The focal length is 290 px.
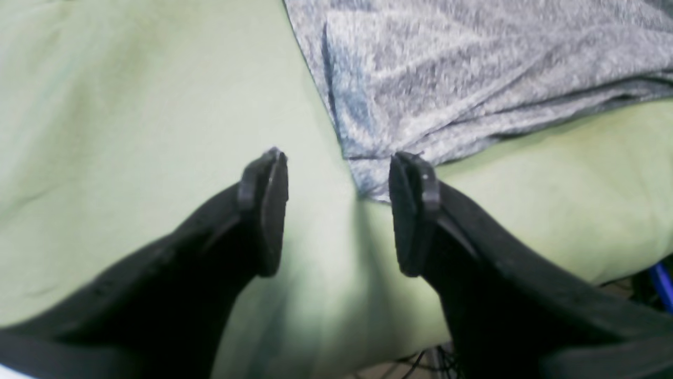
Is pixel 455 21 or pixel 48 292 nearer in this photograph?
pixel 48 292

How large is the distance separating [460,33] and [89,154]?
0.217 metres

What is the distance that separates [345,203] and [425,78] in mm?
83

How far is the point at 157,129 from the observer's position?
0.149 m

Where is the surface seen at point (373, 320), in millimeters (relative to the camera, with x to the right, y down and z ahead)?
(16, 63, 141)

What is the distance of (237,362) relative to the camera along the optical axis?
0.432 ft

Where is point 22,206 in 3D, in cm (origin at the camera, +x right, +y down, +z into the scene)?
(-15.3, 0.7, 13.3)

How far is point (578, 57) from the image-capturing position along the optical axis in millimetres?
177

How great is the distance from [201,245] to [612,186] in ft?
0.731

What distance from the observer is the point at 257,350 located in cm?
13.3

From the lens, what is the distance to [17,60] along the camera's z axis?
0.484ft

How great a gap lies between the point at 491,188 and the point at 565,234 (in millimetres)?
50

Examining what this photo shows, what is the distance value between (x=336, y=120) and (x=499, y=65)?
0.342 ft

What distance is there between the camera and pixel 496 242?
0.213 feet

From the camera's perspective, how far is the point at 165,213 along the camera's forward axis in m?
0.140

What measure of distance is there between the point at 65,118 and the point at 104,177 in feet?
0.130

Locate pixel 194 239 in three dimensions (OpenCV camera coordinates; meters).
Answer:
(-0.035, 0.011, 0.067)

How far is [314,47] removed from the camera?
16.5 cm

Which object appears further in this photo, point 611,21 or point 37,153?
point 611,21

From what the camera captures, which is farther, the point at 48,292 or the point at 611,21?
the point at 611,21

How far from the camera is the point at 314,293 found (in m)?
0.140
